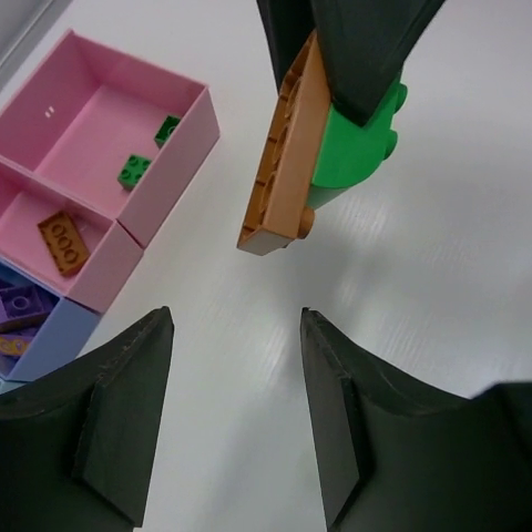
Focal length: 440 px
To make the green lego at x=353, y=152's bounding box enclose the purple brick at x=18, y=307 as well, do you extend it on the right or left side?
left
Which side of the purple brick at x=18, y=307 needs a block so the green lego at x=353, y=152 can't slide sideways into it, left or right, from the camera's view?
right
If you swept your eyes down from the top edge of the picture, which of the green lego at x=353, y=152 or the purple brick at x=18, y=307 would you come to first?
the green lego
